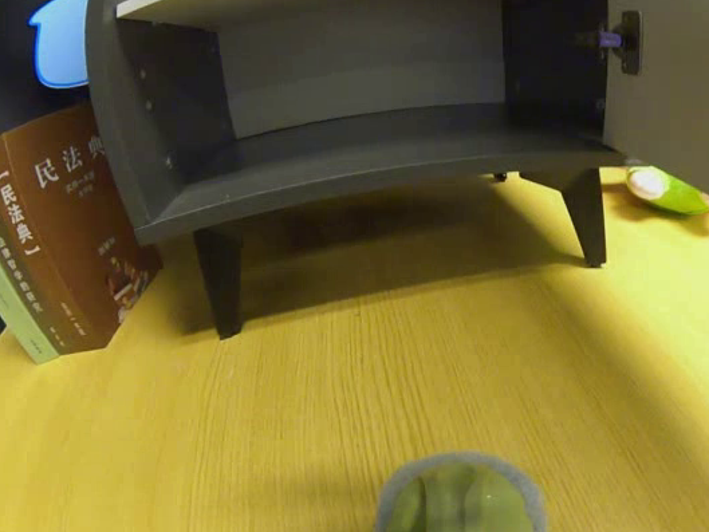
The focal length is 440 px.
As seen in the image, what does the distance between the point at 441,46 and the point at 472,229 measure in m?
0.286

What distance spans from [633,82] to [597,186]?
4.18 inches

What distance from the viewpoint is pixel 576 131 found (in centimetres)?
31.2

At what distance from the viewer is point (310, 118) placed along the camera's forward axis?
51.2cm

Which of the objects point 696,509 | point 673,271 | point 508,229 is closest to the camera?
point 696,509

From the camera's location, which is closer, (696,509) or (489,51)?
(696,509)

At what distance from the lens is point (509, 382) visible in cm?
23.2

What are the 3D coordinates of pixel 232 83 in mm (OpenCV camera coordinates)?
(-163, -263, 481)

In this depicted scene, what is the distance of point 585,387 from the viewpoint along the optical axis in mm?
215

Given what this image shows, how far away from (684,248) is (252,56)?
54.1cm

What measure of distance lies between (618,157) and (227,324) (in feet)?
1.065

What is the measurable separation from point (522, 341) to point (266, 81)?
0.451 meters

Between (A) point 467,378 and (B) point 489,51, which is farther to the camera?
(B) point 489,51

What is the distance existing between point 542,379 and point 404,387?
0.278 feet

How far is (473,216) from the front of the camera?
1.439 ft

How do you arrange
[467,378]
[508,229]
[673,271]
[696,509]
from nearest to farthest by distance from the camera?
[696,509] < [467,378] < [673,271] < [508,229]

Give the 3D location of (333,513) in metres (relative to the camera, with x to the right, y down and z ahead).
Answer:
(-0.017, 0.136, 0.179)

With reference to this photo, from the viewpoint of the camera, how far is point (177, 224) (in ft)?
0.863

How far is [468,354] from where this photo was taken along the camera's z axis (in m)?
0.261

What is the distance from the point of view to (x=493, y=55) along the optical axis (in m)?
0.477

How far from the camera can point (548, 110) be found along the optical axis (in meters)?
0.379

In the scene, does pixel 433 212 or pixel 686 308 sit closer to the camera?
pixel 686 308

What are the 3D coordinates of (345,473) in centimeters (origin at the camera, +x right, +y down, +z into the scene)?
(-0.9, 12.1, 20.0)
